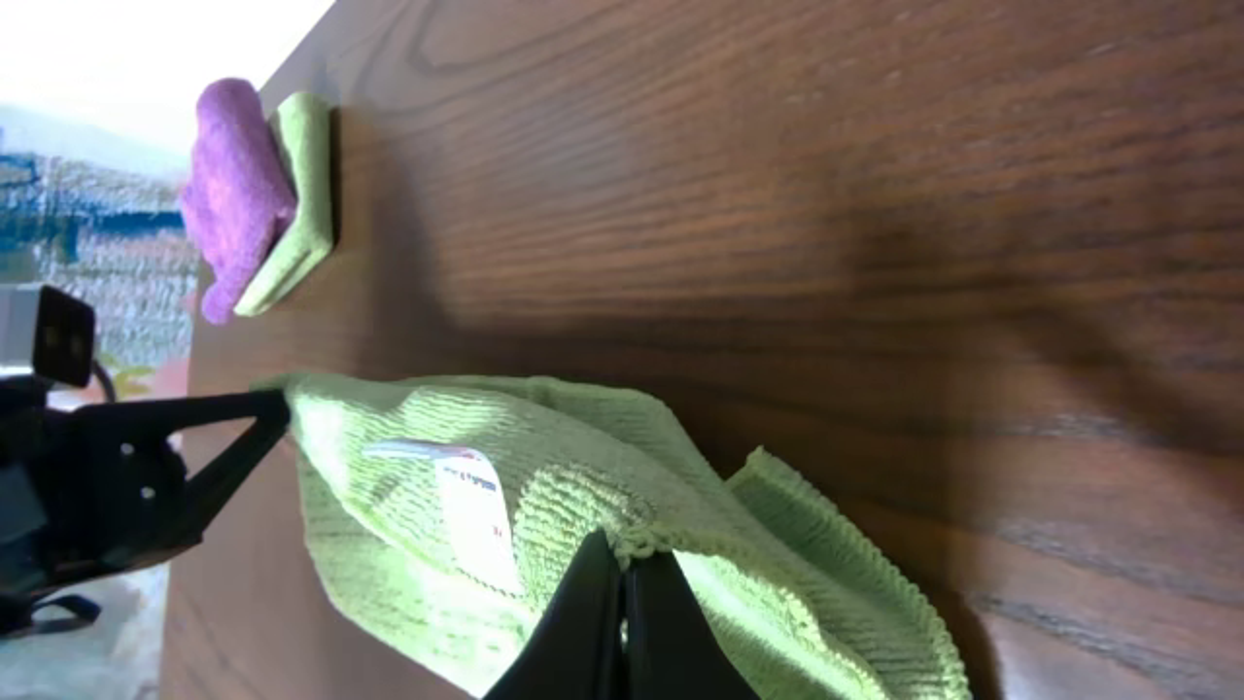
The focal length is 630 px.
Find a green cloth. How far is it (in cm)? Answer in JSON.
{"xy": [827, 629], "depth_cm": 13.4}
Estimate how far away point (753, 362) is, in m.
0.177
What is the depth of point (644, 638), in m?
0.062
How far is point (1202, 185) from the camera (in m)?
0.111
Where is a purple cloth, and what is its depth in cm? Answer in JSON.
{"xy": [240, 203], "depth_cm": 44.4}
